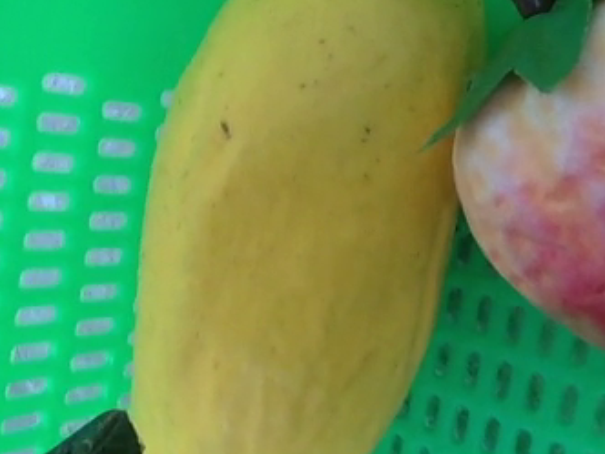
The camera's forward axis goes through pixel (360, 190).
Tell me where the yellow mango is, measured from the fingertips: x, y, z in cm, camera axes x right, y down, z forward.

[-1.1, -3.2, 1.1]

